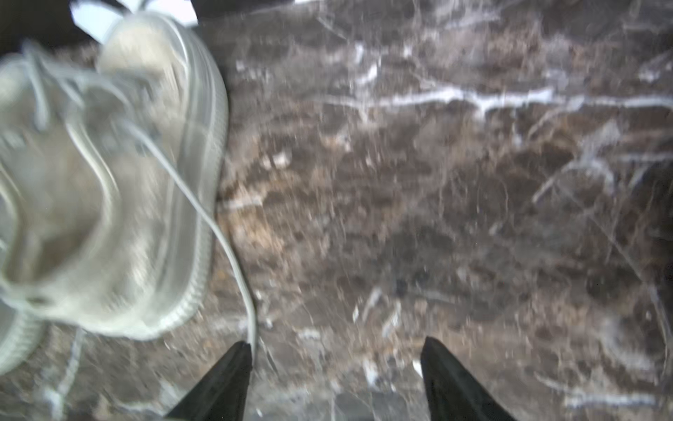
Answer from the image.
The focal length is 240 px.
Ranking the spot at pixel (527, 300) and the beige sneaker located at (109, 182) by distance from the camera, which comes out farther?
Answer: spot at pixel (527, 300)
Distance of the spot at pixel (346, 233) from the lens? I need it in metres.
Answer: 0.181
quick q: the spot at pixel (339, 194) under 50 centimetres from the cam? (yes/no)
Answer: Yes
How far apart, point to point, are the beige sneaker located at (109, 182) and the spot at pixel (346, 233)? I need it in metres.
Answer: 0.146
